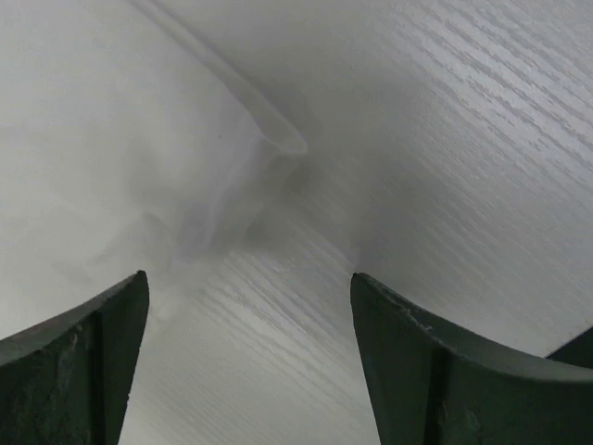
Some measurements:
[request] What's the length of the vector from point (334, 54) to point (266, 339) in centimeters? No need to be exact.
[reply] 11 cm
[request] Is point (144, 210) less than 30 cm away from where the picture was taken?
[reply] Yep
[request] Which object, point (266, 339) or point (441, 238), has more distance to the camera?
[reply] Point (266, 339)
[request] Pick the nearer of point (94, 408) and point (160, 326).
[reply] Point (94, 408)
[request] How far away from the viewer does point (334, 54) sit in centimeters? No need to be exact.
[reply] 13 cm
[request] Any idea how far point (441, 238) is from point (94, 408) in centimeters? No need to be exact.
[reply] 12 cm
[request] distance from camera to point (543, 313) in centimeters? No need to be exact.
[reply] 14 cm
